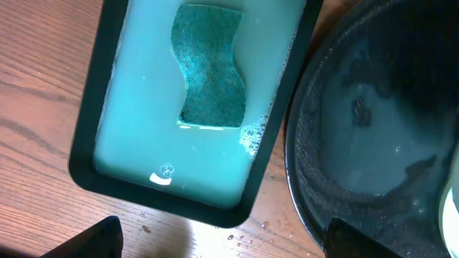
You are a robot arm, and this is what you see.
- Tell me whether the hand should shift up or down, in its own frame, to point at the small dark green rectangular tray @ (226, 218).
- down
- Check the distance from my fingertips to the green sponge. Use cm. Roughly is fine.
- ~20 centimetres
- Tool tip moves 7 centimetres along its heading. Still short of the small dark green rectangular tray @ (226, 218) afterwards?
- yes
